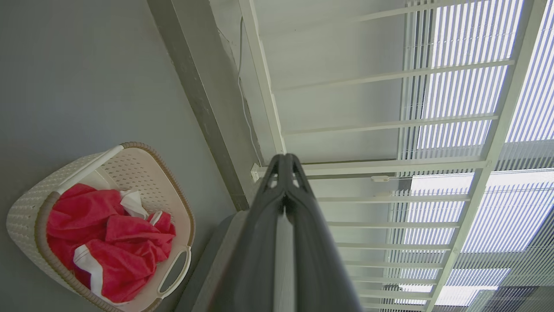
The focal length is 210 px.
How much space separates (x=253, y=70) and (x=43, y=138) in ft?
2.637

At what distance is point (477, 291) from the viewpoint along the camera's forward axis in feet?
4.536

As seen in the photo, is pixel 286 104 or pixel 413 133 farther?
pixel 286 104

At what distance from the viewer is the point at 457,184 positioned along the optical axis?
37.92 inches

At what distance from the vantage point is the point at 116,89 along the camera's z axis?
484mm

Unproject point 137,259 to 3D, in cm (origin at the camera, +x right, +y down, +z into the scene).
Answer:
(-25.8, 20.7, 38.5)

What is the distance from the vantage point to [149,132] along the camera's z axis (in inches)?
22.31

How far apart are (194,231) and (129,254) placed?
0.140 m

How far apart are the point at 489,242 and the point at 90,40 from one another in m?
1.972

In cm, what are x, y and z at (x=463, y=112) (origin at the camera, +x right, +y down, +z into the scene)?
(70.7, -14.0, 76.9)

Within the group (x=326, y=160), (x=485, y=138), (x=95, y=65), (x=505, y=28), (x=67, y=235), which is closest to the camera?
(x=67, y=235)

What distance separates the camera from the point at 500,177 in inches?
37.88

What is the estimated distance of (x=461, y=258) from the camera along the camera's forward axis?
1.271 meters

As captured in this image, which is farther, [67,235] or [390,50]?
[390,50]

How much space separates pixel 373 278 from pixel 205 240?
48.36 inches

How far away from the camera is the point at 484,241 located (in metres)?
1.172

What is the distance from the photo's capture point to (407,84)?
2.636ft

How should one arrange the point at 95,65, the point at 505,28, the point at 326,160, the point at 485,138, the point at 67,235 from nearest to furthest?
the point at 67,235 < the point at 95,65 < the point at 505,28 < the point at 485,138 < the point at 326,160

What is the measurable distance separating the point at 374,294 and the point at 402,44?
1.575 meters

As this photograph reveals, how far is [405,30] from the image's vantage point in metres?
0.741

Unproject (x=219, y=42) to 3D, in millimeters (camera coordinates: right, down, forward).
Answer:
(-221, -422, 829)

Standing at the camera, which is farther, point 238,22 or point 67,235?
point 238,22

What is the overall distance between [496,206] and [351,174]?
2.489 feet
